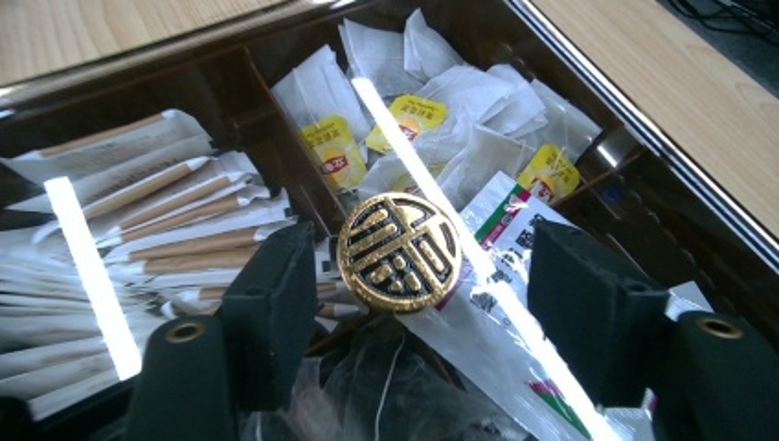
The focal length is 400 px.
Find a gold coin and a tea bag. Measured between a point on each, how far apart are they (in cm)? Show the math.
Gold coin: at (399, 245), depth ≈ 12.5 cm
Tea bag: at (372, 45), depth ≈ 18.8 cm
Gap in the image plane ≈ 9.1 cm
Depth gap = 18.8 − 12.5 = 6.3 cm
Straight-line distance = √(gap in the image plane² + depth gap²) = √(9.1² + 6.3²) = 11.1 cm
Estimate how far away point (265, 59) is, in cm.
17.7
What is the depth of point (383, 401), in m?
0.114
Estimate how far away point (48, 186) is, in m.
0.149
